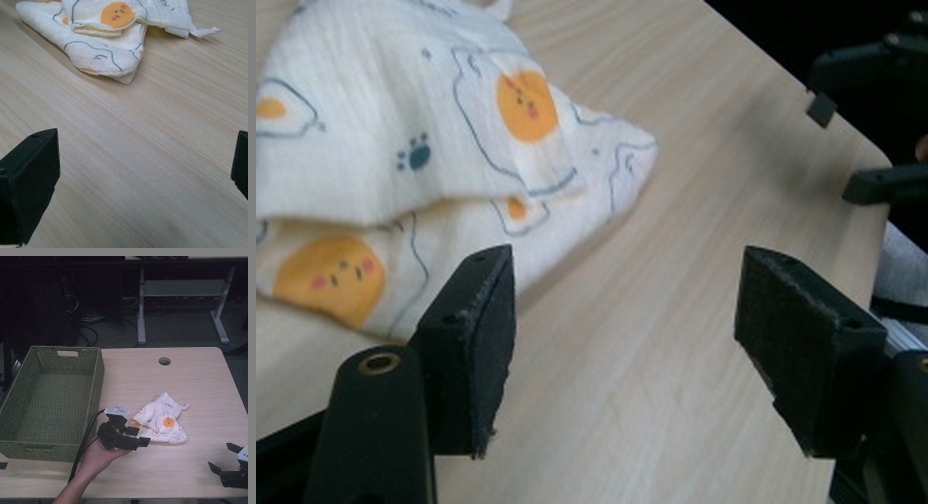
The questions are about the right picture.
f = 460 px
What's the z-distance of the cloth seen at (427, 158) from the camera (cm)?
16.9 centimeters.

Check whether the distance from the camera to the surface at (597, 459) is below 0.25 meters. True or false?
True.

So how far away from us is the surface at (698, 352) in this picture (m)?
0.210 meters.

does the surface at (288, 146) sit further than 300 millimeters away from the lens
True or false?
False.

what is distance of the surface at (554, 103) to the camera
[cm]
23.3 centimeters.

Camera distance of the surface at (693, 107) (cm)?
31.5 centimeters.

